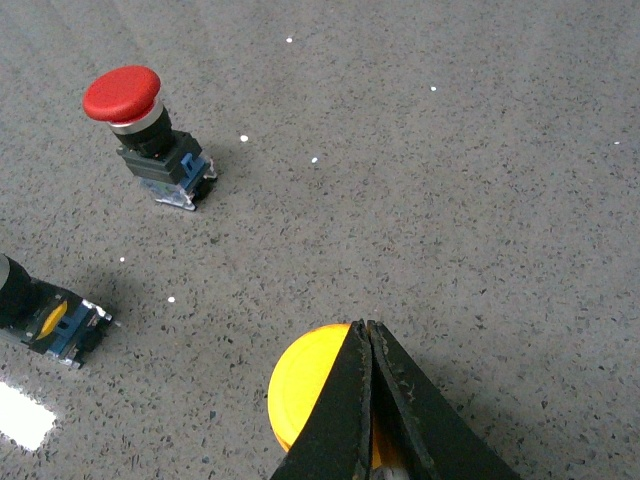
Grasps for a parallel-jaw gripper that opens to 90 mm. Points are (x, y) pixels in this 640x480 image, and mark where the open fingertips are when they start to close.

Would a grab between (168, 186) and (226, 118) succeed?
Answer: No

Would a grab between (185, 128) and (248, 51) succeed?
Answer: No

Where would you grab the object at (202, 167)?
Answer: [[118, 167], [179, 104]]

